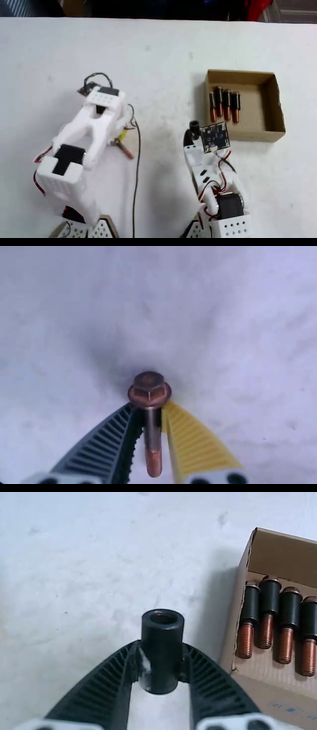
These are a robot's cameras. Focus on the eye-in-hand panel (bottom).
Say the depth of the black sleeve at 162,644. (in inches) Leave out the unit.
5
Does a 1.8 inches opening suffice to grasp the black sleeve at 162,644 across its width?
Yep
